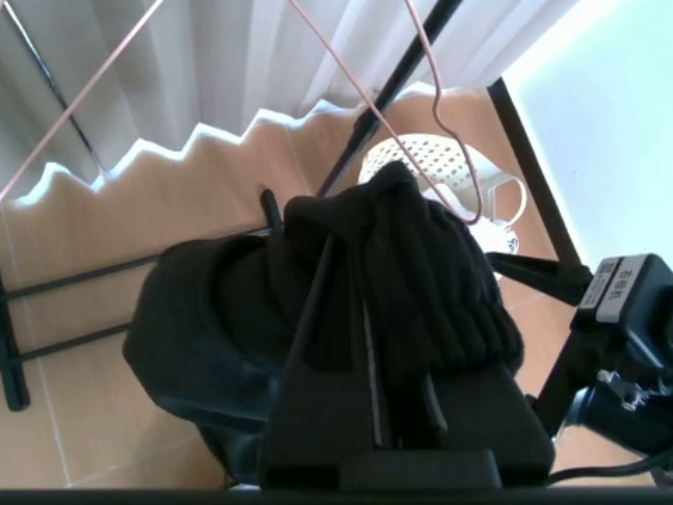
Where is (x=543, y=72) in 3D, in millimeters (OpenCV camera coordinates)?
(695, -607, 1521)

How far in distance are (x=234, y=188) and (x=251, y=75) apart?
1.246 ft

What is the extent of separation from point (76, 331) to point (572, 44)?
5.449ft

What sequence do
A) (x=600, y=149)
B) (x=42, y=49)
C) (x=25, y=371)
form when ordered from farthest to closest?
1. (x=600, y=149)
2. (x=25, y=371)
3. (x=42, y=49)

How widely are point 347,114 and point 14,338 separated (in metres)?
1.177

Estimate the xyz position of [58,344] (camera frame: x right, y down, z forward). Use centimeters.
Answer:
(-71.2, 23.5, 116.9)

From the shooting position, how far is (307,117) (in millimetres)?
1533

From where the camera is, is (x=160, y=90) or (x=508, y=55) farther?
(x=508, y=55)

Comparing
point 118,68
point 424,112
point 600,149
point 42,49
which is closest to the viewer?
point 42,49

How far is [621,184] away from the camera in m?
1.382

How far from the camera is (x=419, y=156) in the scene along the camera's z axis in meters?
1.360

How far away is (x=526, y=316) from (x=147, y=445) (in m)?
1.243

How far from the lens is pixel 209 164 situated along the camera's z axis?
4.602 ft

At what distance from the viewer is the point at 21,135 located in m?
1.074

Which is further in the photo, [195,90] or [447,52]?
[447,52]

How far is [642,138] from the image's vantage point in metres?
1.281

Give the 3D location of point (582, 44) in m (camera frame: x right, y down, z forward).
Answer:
(0.745, -0.632, 1.364)

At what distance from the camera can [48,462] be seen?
111.1 cm

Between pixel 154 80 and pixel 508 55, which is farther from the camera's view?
pixel 508 55

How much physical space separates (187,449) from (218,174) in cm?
78.3

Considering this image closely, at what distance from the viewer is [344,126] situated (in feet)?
5.126

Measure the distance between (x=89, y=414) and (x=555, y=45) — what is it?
173.7 cm

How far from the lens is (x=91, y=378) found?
46.52 inches
